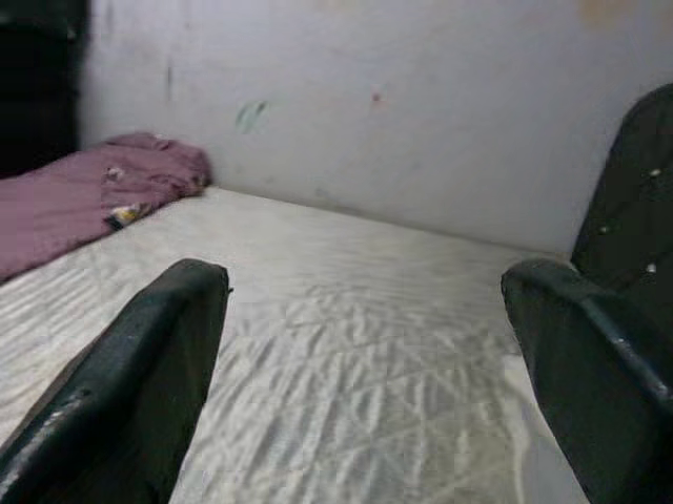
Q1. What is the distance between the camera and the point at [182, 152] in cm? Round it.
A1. about 146 centimeters

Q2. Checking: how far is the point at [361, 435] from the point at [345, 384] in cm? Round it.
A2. about 10 centimeters

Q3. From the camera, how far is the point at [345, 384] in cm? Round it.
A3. about 69 centimeters

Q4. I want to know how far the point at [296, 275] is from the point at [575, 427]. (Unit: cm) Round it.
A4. about 93 centimeters

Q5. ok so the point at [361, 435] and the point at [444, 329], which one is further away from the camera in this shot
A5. the point at [444, 329]

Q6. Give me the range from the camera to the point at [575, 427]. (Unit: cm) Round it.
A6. about 8 centimeters

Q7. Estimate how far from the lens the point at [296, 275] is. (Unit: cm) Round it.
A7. about 100 centimeters

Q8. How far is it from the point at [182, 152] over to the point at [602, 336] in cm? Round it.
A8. about 155 centimeters

